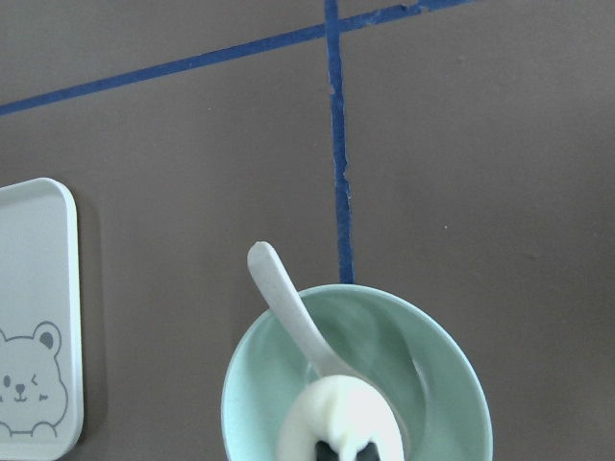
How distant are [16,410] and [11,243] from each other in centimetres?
14.0

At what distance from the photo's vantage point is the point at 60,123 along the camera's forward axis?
38.4 centimetres

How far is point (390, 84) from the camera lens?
289mm

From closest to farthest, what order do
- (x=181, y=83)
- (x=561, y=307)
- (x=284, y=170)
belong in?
(x=561, y=307), (x=284, y=170), (x=181, y=83)

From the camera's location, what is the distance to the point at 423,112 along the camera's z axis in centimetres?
28.0

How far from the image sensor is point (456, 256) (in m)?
0.265

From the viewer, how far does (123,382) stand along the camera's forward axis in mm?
334

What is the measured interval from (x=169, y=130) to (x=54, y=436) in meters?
0.256

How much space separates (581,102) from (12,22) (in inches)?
19.02

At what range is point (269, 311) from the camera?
0.246 m

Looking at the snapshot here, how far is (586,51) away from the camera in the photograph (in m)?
0.253

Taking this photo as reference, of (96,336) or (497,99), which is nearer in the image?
(497,99)

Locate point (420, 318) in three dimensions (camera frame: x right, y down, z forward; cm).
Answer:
(5.7, 4.6, 22.8)

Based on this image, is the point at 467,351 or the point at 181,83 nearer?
the point at 467,351

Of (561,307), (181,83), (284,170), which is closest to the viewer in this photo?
(561,307)

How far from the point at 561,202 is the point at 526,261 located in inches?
1.52

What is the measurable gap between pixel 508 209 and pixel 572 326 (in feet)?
0.235

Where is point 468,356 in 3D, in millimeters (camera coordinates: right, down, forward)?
(93, 74, 257)

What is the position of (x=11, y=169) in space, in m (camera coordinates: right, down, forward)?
(-0.268, -0.054, 0.398)

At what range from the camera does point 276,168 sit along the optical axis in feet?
1.018

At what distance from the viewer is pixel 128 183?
1.155ft

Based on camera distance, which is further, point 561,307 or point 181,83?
point 181,83

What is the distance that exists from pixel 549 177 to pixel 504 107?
49mm
